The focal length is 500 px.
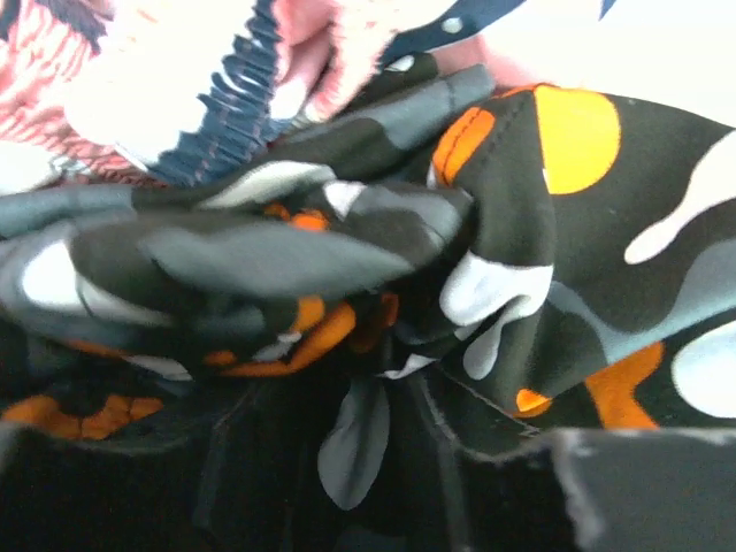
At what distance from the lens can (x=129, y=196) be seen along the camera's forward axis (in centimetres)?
9.1

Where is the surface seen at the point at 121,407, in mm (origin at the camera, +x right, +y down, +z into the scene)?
(-50, 27, 101)

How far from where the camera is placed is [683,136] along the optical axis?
107mm

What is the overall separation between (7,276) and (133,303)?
2.1 cm

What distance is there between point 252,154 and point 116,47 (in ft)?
0.097

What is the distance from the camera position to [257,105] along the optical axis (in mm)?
94

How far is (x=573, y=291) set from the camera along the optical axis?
0.357 ft

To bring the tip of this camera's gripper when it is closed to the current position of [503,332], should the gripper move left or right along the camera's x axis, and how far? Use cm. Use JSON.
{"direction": "right", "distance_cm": 3.3}

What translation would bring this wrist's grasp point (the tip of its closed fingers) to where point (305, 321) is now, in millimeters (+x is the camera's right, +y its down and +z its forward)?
(-5, -10, -64)

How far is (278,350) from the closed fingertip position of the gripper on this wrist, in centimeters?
6.0

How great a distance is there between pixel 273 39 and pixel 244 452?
0.252ft

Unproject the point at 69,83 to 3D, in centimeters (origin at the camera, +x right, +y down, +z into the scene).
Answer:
(-5.4, -3.5, 8.9)

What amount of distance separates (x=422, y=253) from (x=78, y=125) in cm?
6.7

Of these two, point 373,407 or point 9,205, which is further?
point 373,407

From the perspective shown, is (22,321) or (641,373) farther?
(641,373)

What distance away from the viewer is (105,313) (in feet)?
0.241

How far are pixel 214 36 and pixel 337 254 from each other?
0.047 meters

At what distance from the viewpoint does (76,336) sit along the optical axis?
7.7cm

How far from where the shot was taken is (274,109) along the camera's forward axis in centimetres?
9.6

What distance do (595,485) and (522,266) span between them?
6.0cm

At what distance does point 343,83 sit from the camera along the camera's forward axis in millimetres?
99

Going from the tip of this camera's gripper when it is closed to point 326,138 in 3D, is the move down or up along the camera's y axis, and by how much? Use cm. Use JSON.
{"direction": "up", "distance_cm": 4.5}

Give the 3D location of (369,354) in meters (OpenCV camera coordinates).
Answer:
(0.000, 0.017, 0.110)

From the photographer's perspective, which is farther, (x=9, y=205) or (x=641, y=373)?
(x=641, y=373)

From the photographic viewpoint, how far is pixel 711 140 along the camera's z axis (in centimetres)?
10.6
